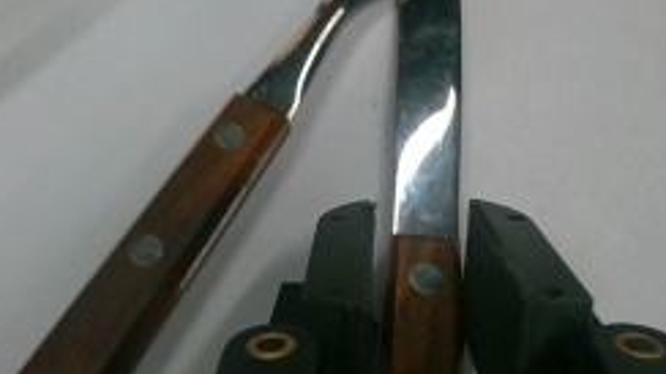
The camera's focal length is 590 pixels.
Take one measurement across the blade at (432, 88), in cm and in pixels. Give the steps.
Real size ≈ 1.3 cm
Endpoints: (397, 87), (459, 89)
Apparent size = √((459 − 397)² + (89 − 87)²) = 62 px
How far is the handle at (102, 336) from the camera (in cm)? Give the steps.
Real size ≈ 1.2 cm
Endpoints: (69, 311), (136, 363)
Apparent size = √((136 − 69)² + (363 − 311)²) = 85 px
Distance from the camera = focal length × real size ÷ apparent size = 590 × 1.2 ÷ 85 = 8.3 cm
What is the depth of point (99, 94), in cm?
12.9
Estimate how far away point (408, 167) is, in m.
0.105
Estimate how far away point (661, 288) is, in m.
0.116
